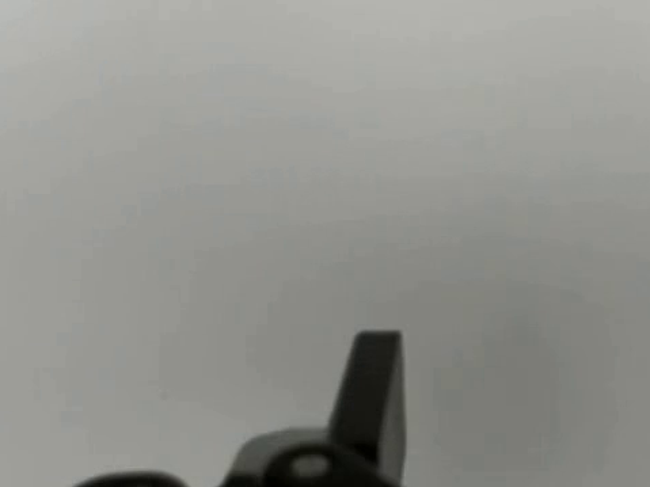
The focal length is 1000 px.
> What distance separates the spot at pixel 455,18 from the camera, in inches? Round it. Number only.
12
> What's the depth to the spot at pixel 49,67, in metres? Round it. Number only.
0.33
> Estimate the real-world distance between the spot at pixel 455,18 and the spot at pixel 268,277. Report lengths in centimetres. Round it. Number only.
10
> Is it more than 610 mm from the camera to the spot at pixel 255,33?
No.
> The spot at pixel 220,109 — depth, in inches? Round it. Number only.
13
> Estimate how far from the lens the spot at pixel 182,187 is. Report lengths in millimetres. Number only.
325
